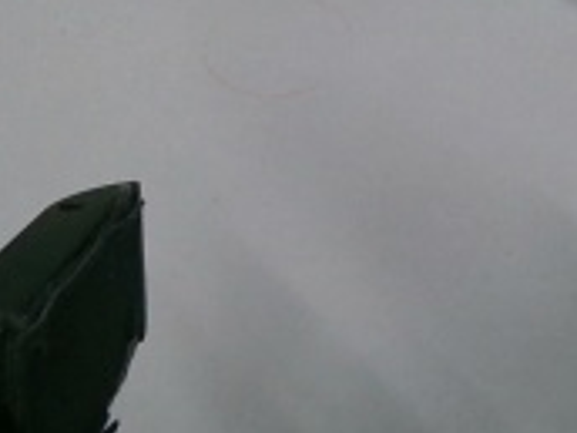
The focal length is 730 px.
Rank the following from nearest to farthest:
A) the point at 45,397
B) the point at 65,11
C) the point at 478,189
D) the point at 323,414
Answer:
the point at 45,397
the point at 323,414
the point at 478,189
the point at 65,11

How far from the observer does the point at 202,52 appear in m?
0.191

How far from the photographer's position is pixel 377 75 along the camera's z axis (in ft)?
0.592

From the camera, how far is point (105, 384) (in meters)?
0.084

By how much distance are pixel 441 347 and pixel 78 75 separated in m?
0.116

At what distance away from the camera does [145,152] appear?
17.4 centimetres

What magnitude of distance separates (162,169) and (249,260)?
1.30 inches

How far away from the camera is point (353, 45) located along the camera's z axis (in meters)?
0.187

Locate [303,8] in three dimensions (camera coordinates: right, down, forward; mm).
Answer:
(4, -57, 197)

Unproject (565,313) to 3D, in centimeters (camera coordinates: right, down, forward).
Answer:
(5.4, 1.9, 13.9)

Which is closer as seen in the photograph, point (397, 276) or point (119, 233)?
point (119, 233)

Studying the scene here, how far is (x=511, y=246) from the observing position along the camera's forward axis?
0.149m

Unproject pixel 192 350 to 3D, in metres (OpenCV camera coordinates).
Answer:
(-0.018, 0.026, 0.144)

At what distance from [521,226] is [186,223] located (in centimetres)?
7.2

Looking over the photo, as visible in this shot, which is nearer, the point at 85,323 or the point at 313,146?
the point at 85,323

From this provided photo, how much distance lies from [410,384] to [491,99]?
0.075 meters

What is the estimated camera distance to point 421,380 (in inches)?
5.32

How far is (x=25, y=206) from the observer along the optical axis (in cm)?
16.8

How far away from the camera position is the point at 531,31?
184 millimetres

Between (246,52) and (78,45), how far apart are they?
46 mm

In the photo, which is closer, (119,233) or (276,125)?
(119,233)

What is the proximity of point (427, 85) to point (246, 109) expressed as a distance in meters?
0.045

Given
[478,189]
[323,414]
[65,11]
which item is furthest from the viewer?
[65,11]
